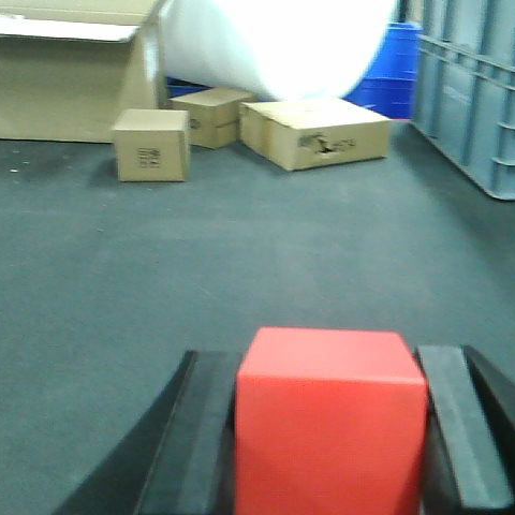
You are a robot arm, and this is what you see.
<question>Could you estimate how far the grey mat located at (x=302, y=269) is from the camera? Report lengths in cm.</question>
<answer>69.7</answer>
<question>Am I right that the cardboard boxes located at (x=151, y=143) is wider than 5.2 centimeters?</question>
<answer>yes</answer>
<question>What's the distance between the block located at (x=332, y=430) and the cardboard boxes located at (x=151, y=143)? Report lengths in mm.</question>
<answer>898</answer>
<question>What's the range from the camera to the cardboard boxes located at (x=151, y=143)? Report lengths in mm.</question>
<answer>917</answer>
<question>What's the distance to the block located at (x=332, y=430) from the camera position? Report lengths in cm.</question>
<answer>9.2</answer>
